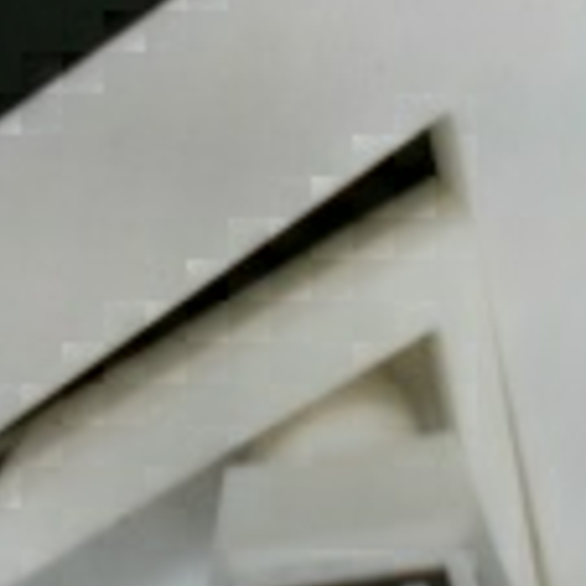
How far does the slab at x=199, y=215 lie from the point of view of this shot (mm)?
106 mm
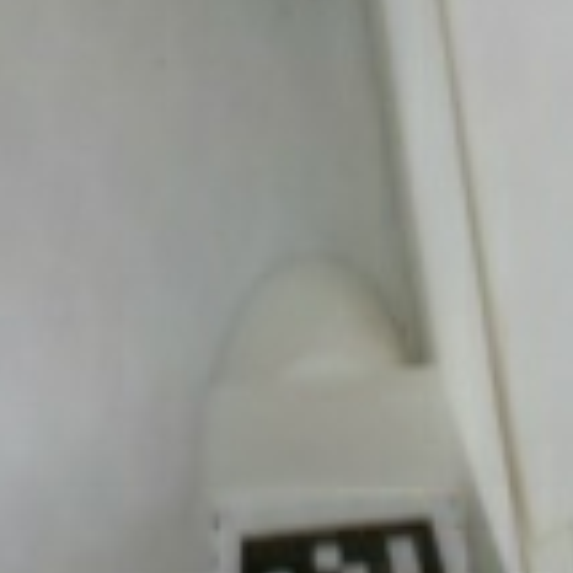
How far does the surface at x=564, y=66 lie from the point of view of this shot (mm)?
102 mm
